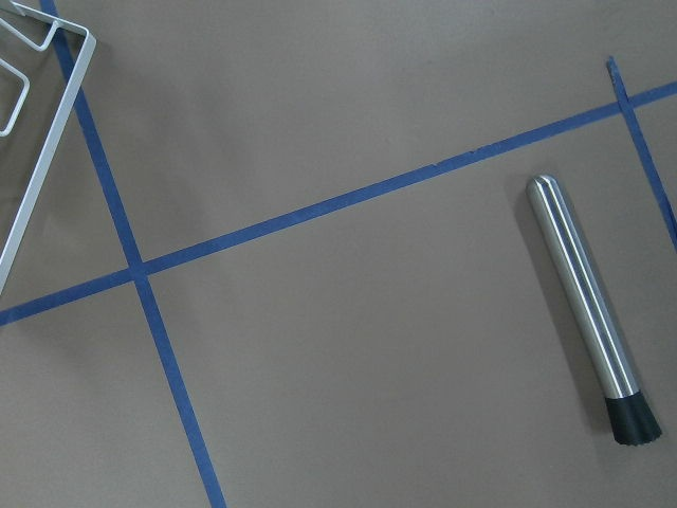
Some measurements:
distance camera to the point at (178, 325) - 35.6 cm
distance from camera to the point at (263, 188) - 36.8 cm
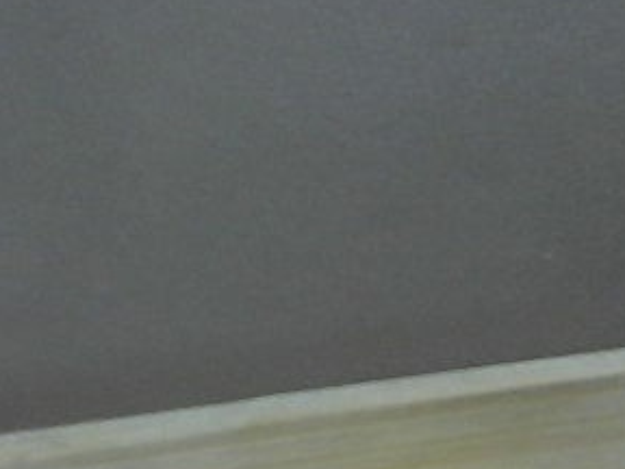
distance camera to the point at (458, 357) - 17.3 cm
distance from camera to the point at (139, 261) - 17.8 cm
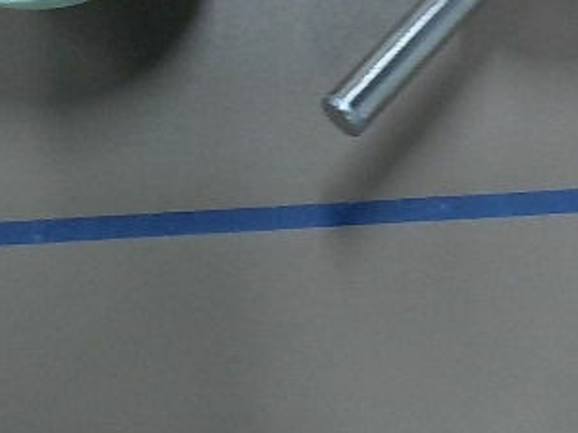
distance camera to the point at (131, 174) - 37.6 cm
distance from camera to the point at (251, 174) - 37.4 cm
